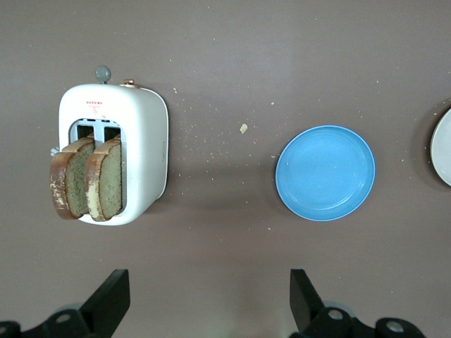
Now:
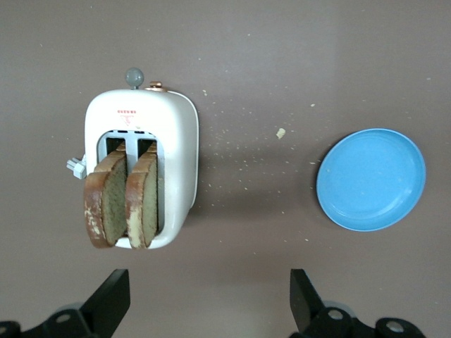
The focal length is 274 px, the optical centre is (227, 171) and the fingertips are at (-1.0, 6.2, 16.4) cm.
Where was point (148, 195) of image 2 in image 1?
[109, 175]
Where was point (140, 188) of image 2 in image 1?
[98, 165]
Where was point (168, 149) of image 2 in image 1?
[130, 136]
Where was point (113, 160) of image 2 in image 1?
[80, 143]
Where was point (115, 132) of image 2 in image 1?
[84, 121]
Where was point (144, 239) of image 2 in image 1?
[102, 211]
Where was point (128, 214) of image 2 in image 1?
[87, 187]
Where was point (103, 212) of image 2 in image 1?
[66, 186]
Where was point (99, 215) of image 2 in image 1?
[63, 187]
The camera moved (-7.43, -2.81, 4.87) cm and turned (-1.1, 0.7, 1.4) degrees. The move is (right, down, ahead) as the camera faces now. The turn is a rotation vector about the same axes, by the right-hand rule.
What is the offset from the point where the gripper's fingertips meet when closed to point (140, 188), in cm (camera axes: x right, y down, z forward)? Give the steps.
In image 1: (98, 165)
Lens distortion: small
With the camera's turn undone = (98, 165) rotated by (1.1, -0.7, -1.4) degrees = (94, 163)
Disparity in x = 94 - 140 = -46 px
Pixels from centre = 94 - 227 = -133 px
Depth = (focal length * move right - pixels from centre * move ahead) / disparity = (274 * (-7.43) - (-133) * 4.87) / (-46) = (-2035.82 - (-647.71)) / (-46) = -1388.11 / (-46) = 30.2 cm
Right of the camera = (x - centre x) * depth / focal length = (140 - 227) * 30.2 / 274 = -9.6 cm
Down from the camera = (y - centre y) * depth / focal length = (188 - 171) * 30.2 / 274 = 1.9 cm
Offset = (right, down, depth) - fingertips = (-9.6, 1.9, 30.2) - (-1.0, 6.2, 16.4) = (-8.6, -4.3, 13.8) cm
Between the fingers? no
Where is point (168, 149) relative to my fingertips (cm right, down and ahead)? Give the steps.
In image 1: (130, 136)
Lens distortion: small
With the camera's turn undone = (130, 136) rotated by (1.1, -0.7, -1.4) degrees = (125, 133)
Disparity in x = 125 - 168 = -43 px
Pixels from centre = 125 - 227 = -102 px
Depth = (focal length * move right - pixels from centre * move ahead) / disparity = (274 * (-7.43) - (-102) * 4.87) / (-43) = (-2035.82 - (-496.74)) / (-43) = -1539.08 / (-43) = 35.8 cm
Right of the camera = (x - centre x) * depth / focal length = (168 - 227) * 35.8 / 274 = -7.7 cm
Down from the camera = (y - centre y) * depth / focal length = (149 - 171) * 35.8 / 274 = -2.9 cm
Offset = (right, down, depth) - fingertips = (-7.7, -2.9, 35.8) - (-1.0, 6.2, 16.4) = (-6.7, -9.1, 19.4) cm
Between the fingers? no
